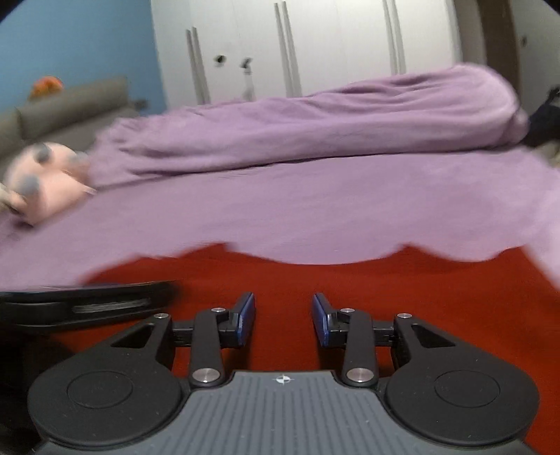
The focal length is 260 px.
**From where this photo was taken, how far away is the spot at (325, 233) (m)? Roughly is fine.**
about 0.28 meters

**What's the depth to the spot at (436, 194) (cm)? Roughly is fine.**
about 32 centimeters

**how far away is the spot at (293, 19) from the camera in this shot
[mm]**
about 1425 millimeters

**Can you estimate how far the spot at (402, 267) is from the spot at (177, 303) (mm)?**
about 177 millimeters

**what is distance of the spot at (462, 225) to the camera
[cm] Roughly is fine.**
about 25 centimeters

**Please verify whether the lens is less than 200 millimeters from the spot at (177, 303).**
yes

